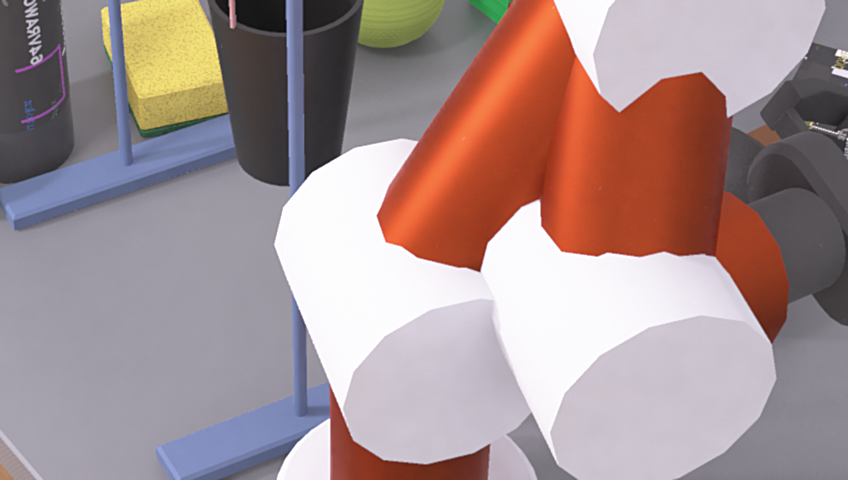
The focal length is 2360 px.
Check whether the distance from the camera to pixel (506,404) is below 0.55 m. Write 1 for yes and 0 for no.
0
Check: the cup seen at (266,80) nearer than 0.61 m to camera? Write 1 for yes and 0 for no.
0
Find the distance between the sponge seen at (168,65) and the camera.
1.5 m
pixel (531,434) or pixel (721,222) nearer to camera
Pixel (721,222)
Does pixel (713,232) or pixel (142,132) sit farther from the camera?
Pixel (142,132)
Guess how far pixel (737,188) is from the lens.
1.4 m
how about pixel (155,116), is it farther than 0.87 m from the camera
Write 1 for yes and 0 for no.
1
